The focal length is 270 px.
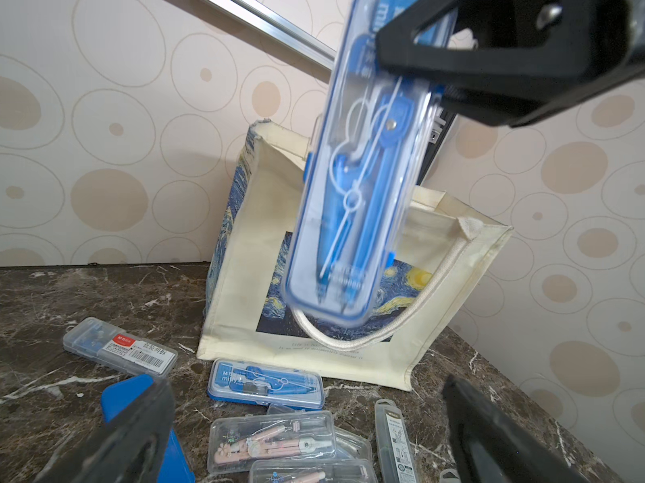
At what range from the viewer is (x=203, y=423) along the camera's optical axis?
0.998ft

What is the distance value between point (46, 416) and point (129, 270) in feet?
0.78

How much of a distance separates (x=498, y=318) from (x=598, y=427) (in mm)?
246

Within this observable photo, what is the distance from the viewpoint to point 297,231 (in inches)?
5.55

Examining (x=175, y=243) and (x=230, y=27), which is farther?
(x=175, y=243)

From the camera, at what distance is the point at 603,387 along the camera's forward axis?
1.914ft

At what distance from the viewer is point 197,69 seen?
1.365 ft

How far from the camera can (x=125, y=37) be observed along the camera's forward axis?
1.149 ft

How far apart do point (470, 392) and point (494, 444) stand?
0.046ft

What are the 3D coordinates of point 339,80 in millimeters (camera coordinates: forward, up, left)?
(126, 70, -8)

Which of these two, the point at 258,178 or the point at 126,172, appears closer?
the point at 258,178

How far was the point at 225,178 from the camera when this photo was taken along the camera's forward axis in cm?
52.9

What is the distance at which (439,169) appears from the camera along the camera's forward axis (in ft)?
2.76

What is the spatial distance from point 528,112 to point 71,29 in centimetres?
48.7

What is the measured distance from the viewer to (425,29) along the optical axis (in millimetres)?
120

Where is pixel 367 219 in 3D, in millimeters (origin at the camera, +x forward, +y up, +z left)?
(134, 10, -21)

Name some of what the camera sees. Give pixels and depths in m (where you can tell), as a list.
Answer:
- clear case (121, 351)
- pink compass (271, 440): 0.291 m
- canvas bag (426, 320): 0.440 m

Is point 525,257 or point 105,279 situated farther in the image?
point 525,257
